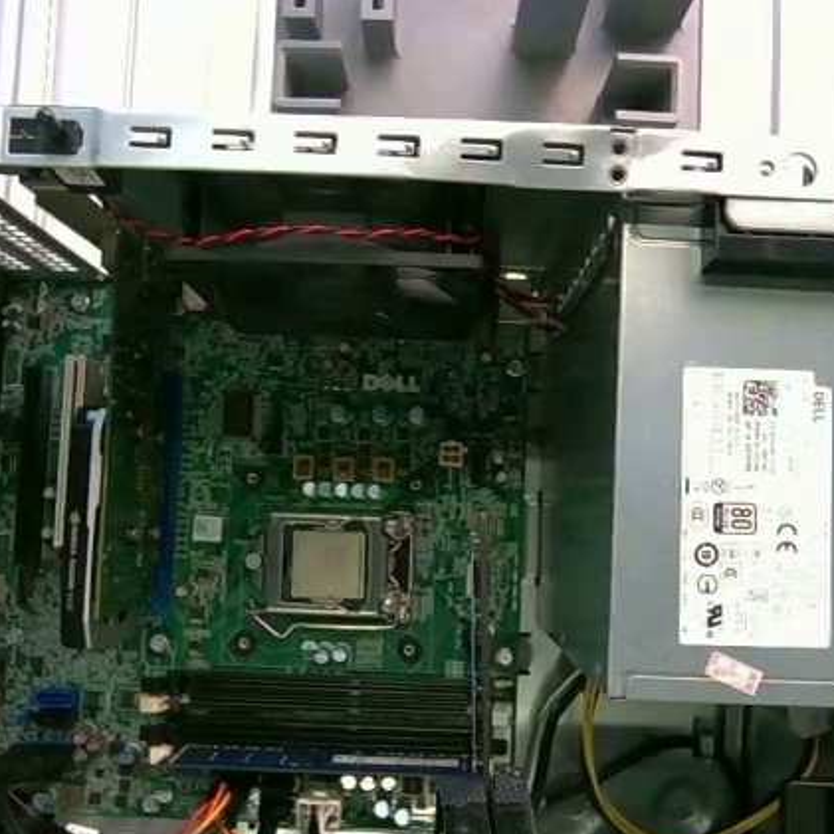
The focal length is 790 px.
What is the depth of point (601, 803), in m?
0.327
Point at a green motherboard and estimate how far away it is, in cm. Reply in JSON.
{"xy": [252, 529], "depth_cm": 35.8}
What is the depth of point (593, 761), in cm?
33.2
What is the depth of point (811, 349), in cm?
22.1
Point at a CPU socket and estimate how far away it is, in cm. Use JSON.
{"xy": [331, 565], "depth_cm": 35.2}
